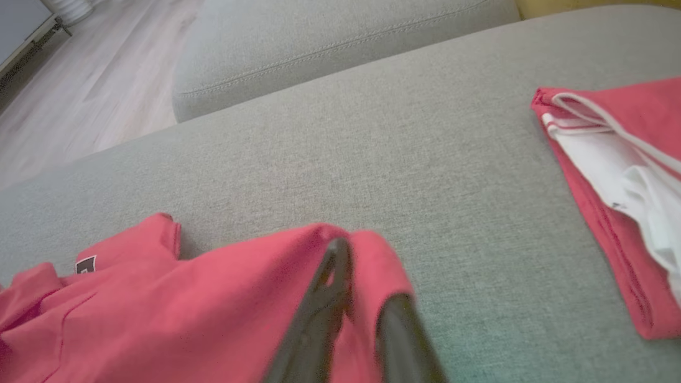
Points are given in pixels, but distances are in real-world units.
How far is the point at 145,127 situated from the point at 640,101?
135.0 centimetres

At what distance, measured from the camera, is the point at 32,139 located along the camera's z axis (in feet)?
4.70

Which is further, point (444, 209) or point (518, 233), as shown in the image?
point (444, 209)

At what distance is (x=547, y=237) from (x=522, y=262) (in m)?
0.02

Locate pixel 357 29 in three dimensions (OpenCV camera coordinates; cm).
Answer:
(2.4, -22.2, 44.2)

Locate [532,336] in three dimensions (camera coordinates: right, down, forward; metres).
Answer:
(0.090, 0.068, 0.133)

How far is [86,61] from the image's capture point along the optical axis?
6.134 ft

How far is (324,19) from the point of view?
0.46 meters

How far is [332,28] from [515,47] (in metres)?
0.26

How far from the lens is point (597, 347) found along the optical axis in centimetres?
12.4

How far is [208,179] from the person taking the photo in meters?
0.26

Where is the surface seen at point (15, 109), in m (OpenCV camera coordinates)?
(-1.853, -0.473, 1.771)

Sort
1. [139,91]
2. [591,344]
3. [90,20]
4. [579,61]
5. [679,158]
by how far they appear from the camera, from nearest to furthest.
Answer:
[591,344] → [679,158] → [579,61] → [139,91] → [90,20]

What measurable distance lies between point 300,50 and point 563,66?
1.092 feet

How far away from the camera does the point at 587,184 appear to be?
16.5 cm

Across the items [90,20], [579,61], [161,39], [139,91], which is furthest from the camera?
[90,20]

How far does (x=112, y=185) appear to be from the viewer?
30.2 cm

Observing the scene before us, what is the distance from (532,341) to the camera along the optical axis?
13.2 cm

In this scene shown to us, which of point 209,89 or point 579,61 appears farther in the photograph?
point 209,89

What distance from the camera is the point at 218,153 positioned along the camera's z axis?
28.3 centimetres

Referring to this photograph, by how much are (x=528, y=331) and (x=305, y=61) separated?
430mm

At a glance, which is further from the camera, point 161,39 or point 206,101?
point 161,39

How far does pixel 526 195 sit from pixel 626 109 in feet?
0.26
